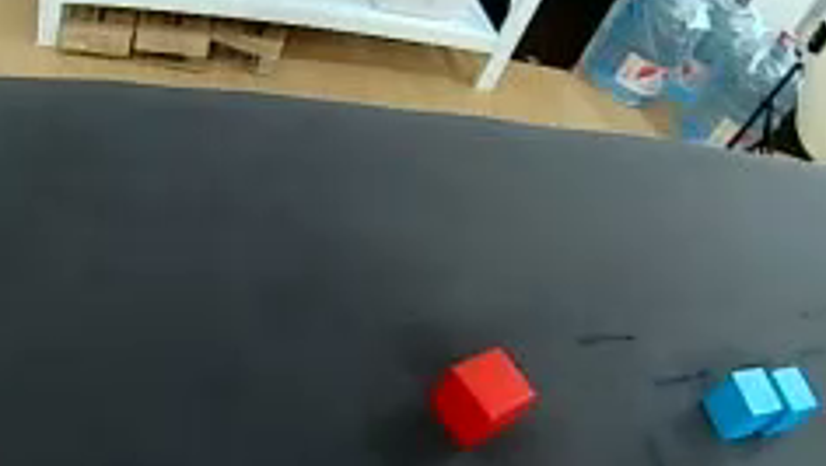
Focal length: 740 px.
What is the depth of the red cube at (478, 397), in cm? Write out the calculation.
Physical span: about 4.0 cm
Endpoints: (442, 421), (515, 373)
Apparent span = sqrt((515 - 442)^2 + (421 - 373)^2) = 87 px
Depth = focal length * physical span / apparent span = 740 * 4.0 / 87 = 34.0 cm
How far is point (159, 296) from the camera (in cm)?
31.8
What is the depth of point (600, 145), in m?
0.552
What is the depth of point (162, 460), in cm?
26.9
